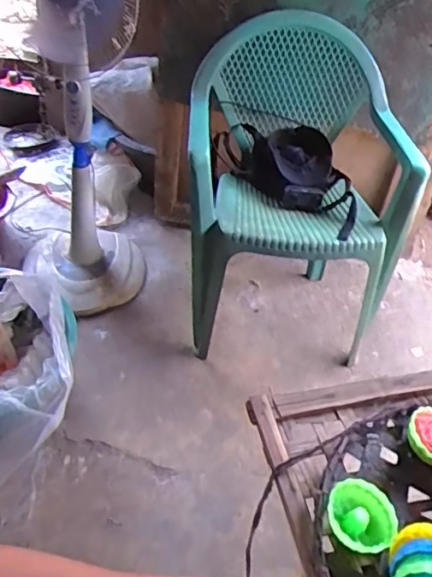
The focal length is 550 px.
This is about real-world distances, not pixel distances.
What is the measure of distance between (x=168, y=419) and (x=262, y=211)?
1.898 feet

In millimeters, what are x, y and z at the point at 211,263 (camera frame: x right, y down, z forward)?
(-10, -61, 1306)

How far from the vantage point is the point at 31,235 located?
6.055ft

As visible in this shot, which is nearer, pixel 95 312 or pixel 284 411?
pixel 284 411

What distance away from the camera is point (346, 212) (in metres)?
1.41

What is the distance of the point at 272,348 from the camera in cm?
162.1

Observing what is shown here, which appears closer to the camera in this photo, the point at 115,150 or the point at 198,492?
the point at 198,492

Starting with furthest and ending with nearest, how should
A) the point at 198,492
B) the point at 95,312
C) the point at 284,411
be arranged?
the point at 95,312
the point at 198,492
the point at 284,411

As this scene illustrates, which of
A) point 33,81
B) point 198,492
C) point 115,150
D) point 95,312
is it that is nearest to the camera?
point 198,492

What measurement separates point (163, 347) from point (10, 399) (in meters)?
0.51

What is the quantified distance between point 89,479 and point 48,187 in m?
1.18

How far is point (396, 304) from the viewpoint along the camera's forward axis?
178.4cm

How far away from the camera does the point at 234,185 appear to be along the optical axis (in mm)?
1494

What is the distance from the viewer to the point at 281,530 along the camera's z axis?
120.6 centimetres

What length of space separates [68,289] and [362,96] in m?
1.03

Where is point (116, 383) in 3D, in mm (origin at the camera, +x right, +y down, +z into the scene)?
(-262, 248, 1472)

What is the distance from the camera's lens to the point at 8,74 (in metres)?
2.34

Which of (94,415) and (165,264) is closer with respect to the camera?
(94,415)

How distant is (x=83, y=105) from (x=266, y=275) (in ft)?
2.76

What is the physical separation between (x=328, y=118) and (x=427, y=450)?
4.000 ft

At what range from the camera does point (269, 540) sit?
1201mm

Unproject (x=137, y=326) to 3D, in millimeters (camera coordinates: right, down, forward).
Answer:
(-234, 112, 1644)

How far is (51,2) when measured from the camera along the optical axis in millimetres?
1172
